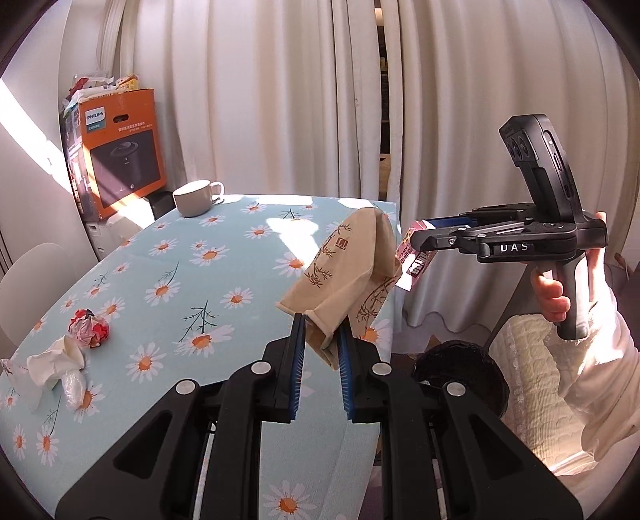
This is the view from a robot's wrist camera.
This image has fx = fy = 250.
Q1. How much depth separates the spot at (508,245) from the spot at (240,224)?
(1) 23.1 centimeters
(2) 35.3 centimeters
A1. (2)

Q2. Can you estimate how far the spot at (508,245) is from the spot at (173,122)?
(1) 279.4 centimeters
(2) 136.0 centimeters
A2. (2)

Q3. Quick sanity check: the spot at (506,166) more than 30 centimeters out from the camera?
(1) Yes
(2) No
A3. (1)

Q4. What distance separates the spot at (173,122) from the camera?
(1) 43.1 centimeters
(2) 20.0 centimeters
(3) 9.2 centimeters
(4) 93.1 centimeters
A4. (4)

